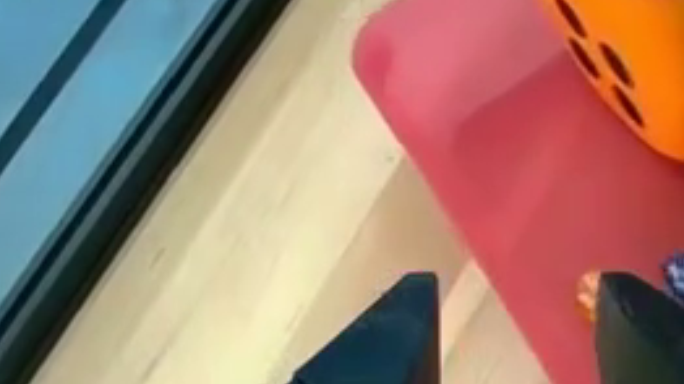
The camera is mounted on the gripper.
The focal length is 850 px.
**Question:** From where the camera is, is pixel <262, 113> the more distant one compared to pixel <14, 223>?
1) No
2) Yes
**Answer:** 1) No

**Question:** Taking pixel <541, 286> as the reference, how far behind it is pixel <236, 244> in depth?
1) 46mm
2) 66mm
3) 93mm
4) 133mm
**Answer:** 2) 66mm

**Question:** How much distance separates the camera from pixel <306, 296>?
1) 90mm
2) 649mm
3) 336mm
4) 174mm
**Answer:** 3) 336mm

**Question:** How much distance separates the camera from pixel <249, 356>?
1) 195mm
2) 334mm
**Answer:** 2) 334mm

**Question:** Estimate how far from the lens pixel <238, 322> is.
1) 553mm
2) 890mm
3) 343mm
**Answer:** 3) 343mm

